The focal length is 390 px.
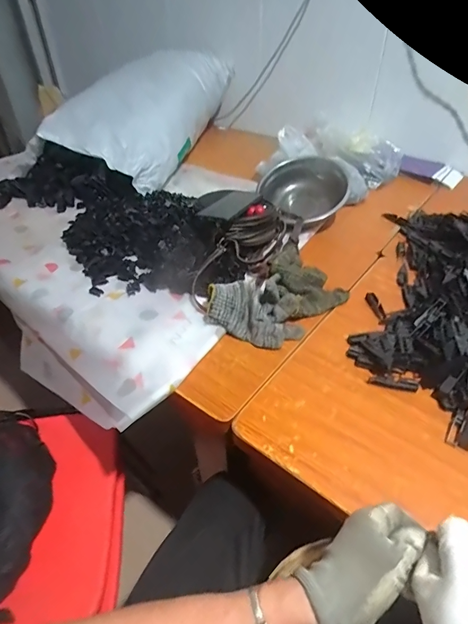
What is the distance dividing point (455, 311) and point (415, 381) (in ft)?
0.458

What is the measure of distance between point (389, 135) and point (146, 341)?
927 millimetres

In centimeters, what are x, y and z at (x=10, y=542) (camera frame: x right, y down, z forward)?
(-31.2, 32.2, 53.8)

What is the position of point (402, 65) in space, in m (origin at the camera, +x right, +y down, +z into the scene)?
(0.439, -0.643, 1.005)

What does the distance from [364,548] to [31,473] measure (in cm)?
50.2

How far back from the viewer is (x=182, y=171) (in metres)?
1.123

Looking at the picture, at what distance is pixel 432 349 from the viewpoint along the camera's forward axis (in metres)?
0.552

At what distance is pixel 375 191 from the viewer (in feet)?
3.253

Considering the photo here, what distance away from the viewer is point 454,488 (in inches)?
17.29

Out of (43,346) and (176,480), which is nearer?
(43,346)

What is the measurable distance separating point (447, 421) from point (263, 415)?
23.7cm

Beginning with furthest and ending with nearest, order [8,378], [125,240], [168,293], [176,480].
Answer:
[8,378]
[176,480]
[125,240]
[168,293]

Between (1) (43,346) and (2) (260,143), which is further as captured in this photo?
(2) (260,143)

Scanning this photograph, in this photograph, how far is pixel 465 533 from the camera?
318 mm

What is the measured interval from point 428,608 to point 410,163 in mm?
1045

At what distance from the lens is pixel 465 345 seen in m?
0.540

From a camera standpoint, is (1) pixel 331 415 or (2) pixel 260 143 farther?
(2) pixel 260 143

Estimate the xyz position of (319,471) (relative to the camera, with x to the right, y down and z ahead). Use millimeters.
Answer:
(101, 189, 456)

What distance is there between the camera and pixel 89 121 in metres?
1.043

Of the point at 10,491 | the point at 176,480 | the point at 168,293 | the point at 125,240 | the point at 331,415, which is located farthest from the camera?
the point at 176,480

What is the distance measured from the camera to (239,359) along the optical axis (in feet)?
1.921

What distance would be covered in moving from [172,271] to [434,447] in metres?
0.504

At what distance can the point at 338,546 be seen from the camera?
0.337 metres
